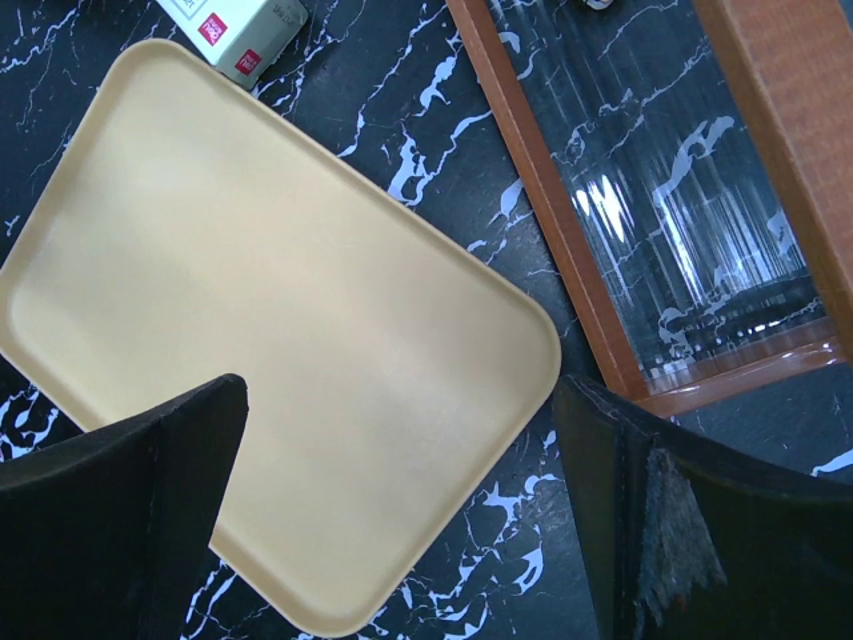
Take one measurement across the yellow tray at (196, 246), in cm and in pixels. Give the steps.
Physical size ≈ 30.6 cm
Opposite edges: (47, 187), (463, 499)
Size in pixels = √((463 - 47)² + (499 - 187)²) = 520 px
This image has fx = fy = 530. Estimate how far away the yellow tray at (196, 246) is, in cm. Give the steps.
Depth = focal length × physical size / size in pixels = 530 × 30.6 / 520 = 31.2 cm
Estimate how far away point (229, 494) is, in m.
0.305
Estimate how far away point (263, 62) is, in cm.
28.5
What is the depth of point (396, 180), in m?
0.280
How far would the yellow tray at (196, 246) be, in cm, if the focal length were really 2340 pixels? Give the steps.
Depth = focal length × physical size / size in pixels = 2340 × 30.6 / 520 = 137.7 cm
